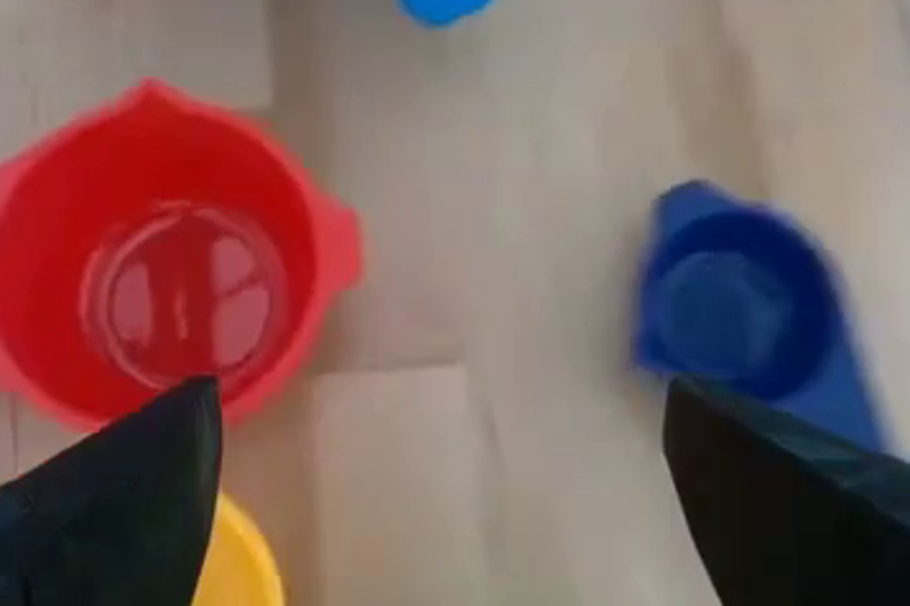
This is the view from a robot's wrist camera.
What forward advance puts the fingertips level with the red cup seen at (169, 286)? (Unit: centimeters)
11.1 cm
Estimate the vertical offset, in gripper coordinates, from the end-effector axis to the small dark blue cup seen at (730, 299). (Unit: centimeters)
3.2 cm down
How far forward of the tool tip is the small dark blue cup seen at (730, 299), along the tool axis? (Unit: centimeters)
11.1 cm
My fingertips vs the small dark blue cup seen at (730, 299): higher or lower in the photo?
lower
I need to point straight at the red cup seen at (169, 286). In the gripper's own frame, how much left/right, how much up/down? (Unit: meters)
0.068 m to the left and 0.028 m down
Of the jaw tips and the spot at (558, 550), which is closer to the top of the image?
the jaw tips
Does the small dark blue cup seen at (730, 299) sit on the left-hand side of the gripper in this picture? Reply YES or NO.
NO
